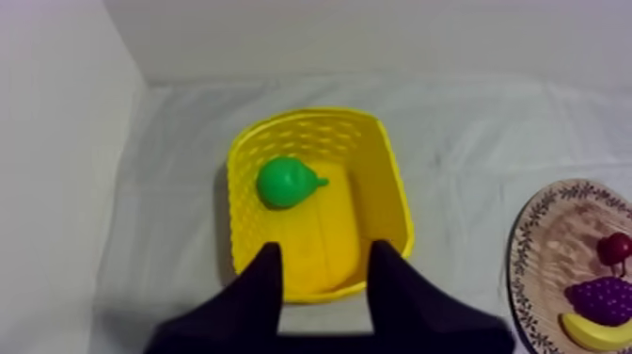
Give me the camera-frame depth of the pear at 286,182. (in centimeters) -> 48.2 cm.
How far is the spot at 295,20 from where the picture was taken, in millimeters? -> 542 mm.
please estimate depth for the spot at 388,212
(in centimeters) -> 42.3 cm.
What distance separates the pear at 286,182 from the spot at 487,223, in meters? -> 0.295 m.
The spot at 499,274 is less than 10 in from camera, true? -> No.
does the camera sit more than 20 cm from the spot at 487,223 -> Yes.
